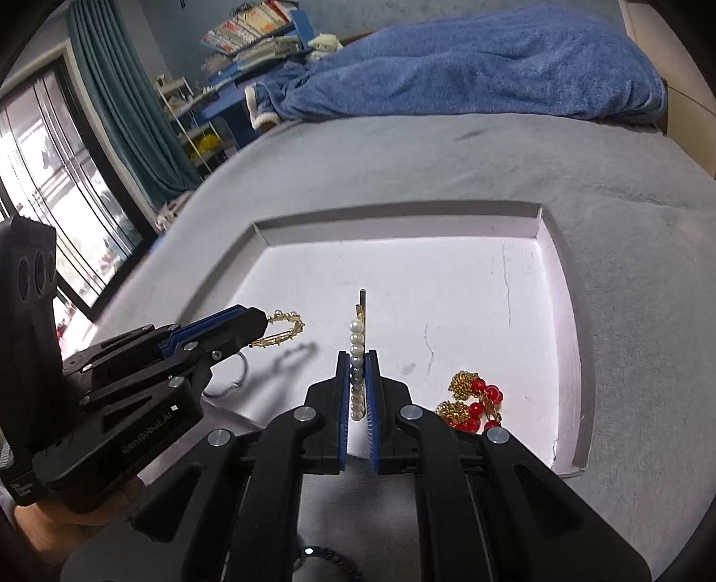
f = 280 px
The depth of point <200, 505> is forty millimetres.
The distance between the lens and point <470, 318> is one hundred seventy millimetres.
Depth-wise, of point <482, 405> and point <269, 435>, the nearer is point <269, 435>.
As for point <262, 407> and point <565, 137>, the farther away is point <565, 137>.
